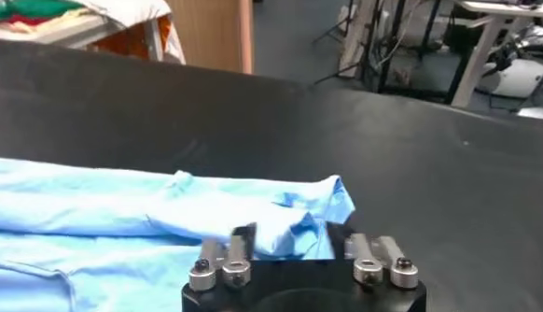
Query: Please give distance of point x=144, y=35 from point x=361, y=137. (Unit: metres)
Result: 1.094 metres
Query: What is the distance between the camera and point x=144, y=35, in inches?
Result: 47.6 inches
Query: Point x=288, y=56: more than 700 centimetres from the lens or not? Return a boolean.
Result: False
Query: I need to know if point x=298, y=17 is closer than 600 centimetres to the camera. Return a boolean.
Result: True
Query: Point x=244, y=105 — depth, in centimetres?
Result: 50.0 centimetres
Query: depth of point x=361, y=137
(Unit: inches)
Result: 17.1 inches
